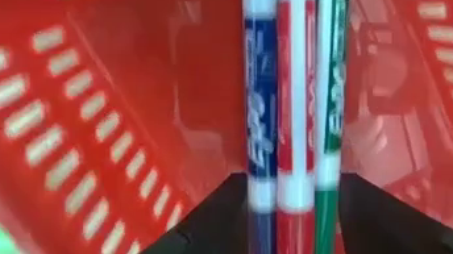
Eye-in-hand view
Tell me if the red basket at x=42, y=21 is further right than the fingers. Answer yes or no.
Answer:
No.
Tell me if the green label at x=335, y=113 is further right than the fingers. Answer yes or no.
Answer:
Yes.
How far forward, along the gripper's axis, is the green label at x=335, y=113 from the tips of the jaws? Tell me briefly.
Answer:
Something like 0.6 inches.
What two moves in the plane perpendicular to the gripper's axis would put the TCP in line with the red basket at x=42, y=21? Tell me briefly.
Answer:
It's 2.5 inches left and 1.6 inches up.
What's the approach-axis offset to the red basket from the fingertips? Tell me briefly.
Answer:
About 0.6 inches along the axis.
